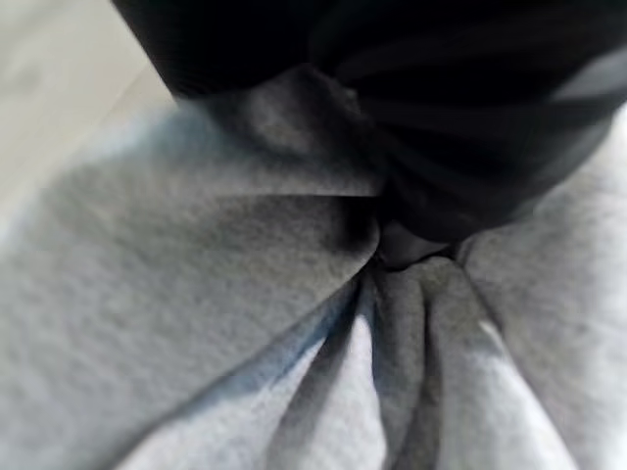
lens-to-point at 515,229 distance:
8.0 cm
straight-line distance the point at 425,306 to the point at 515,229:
3.1 cm
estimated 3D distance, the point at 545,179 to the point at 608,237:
2.9 cm
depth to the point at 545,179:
6.6 cm
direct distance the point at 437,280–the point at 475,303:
1.1 cm
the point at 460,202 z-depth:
7.3 cm
